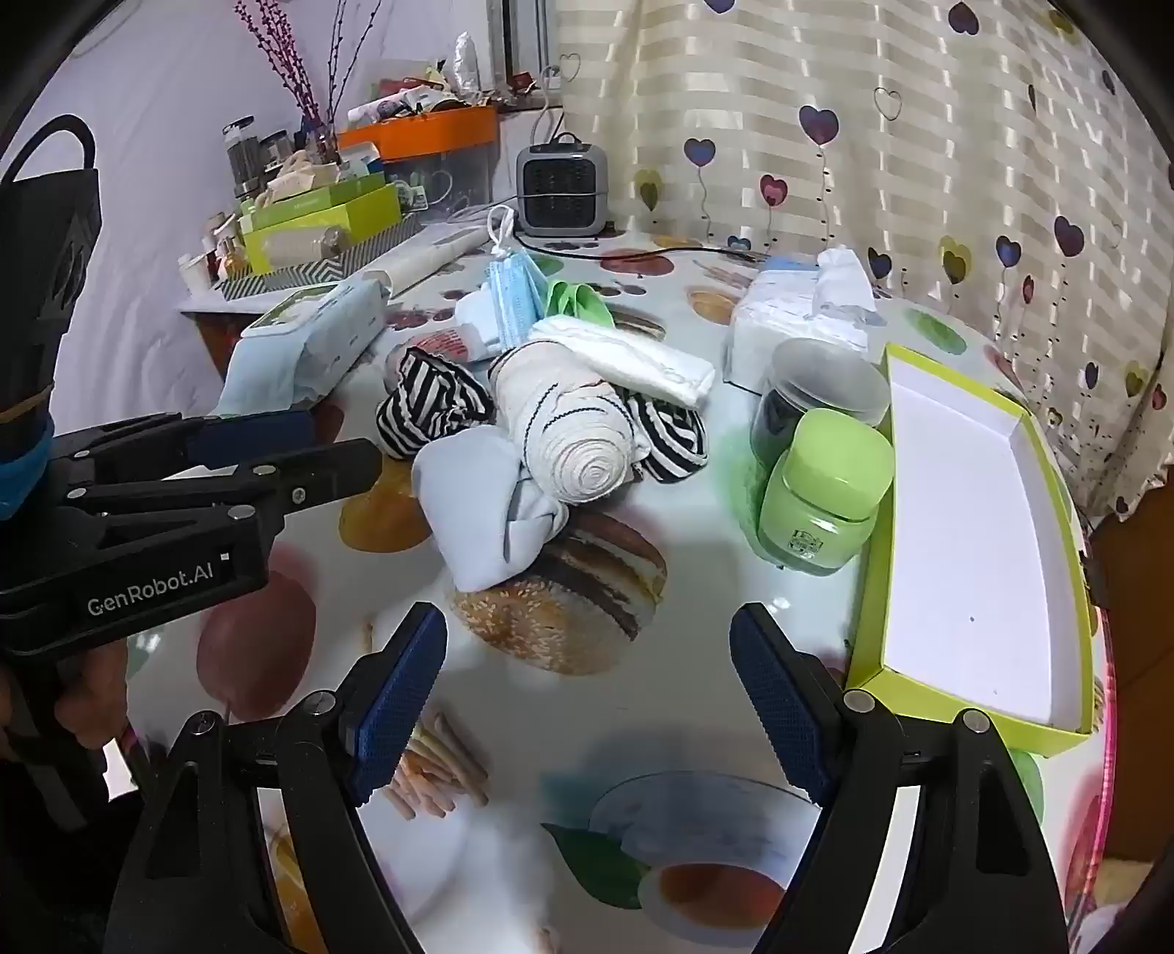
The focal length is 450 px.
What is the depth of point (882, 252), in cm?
50.1
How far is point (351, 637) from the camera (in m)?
0.177
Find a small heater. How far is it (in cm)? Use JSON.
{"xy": [560, 180], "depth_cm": 47.7}
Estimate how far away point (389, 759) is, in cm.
7.1
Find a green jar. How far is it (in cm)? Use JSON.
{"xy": [825, 488], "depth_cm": 15.9}
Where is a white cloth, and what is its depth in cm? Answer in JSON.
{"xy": [569, 422], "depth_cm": 16.3}
